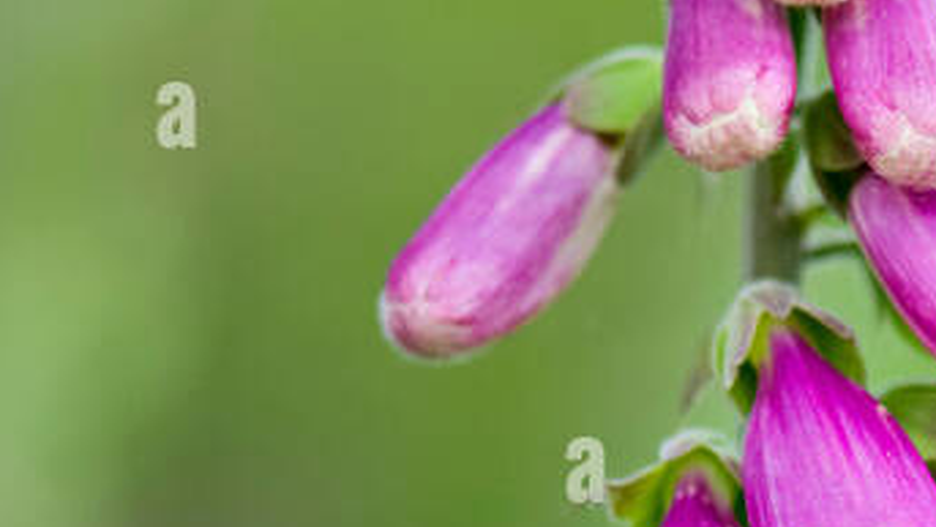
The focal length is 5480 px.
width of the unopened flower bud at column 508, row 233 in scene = 1.1 centimetres
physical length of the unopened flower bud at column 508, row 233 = 2.9 centimetres
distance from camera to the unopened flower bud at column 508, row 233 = 41.2 centimetres
